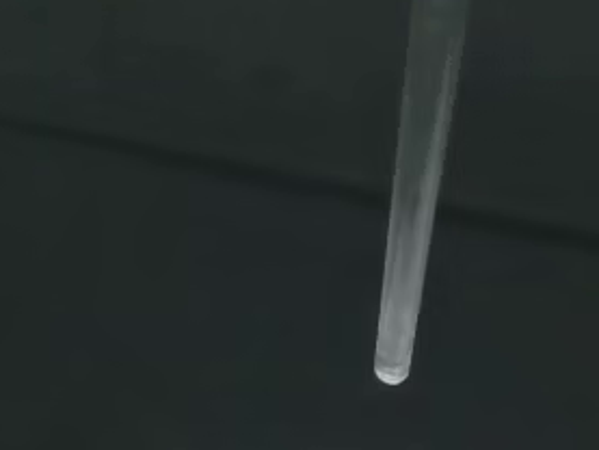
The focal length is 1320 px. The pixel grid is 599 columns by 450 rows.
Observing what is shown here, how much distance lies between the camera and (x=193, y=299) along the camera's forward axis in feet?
1.85

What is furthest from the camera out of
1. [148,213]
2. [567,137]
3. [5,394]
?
[567,137]

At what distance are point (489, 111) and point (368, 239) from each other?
125 mm

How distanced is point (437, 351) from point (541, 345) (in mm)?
46

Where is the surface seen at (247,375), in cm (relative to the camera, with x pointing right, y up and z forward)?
(-2.1, -6.0, 53.6)

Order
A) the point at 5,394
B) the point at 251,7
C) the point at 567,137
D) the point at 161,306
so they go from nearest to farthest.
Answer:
the point at 5,394
the point at 161,306
the point at 567,137
the point at 251,7

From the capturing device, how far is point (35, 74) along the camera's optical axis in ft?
2.18

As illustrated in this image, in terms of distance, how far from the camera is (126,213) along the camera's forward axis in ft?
1.96

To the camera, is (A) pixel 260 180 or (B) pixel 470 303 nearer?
(B) pixel 470 303

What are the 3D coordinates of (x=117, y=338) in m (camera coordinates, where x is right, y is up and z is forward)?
(-0.074, -0.046, 0.544)

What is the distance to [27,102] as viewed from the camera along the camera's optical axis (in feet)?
2.13

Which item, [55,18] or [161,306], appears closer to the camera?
[161,306]

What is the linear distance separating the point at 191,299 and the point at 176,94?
14.3cm

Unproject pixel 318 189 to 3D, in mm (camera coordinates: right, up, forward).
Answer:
(9, 17, 623)

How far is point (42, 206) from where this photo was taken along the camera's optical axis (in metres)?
0.59

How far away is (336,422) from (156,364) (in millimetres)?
76

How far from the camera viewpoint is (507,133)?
0.67 m

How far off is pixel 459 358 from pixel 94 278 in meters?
0.16

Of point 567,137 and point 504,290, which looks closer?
point 504,290

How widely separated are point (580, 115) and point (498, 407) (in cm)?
21.1

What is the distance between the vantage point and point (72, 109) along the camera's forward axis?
0.65 m

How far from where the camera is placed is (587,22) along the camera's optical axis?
75.6cm

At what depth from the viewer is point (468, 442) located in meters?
0.52
